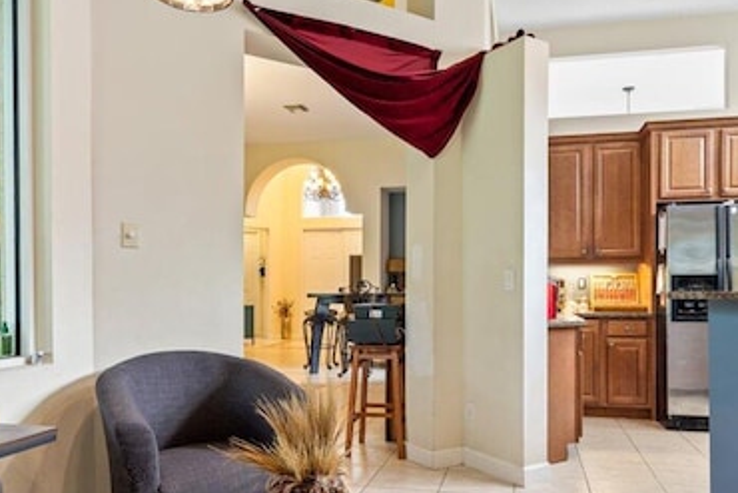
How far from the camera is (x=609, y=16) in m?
5.35

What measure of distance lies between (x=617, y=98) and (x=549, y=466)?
488 cm

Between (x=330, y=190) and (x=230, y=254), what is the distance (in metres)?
7.05

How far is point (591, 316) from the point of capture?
4882 mm

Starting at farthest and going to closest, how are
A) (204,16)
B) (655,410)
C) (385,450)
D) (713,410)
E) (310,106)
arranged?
(310,106), (655,410), (385,450), (204,16), (713,410)

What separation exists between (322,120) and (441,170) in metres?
3.96

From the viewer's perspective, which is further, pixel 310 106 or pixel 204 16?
pixel 310 106

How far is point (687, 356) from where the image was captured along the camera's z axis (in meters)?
4.49

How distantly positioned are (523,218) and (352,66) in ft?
4.29

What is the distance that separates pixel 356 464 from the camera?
3658 millimetres

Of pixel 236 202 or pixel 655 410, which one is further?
pixel 655 410

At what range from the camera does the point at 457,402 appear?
3659mm

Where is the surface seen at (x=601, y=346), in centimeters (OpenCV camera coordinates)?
(203, 87, 487)

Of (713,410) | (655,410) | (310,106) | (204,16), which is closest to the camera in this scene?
(713,410)

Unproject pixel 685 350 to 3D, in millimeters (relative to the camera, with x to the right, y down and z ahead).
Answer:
(2567, 845, 4498)

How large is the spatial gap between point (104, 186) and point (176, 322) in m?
0.72

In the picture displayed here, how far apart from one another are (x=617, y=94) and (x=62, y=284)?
613 centimetres

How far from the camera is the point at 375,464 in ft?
12.0

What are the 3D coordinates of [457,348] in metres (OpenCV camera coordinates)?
(0.58, 0.66, 3.67)

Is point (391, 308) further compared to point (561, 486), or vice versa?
point (391, 308)

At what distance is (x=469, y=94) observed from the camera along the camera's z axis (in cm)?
368

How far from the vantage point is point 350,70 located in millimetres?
3386

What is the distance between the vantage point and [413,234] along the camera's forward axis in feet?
12.6
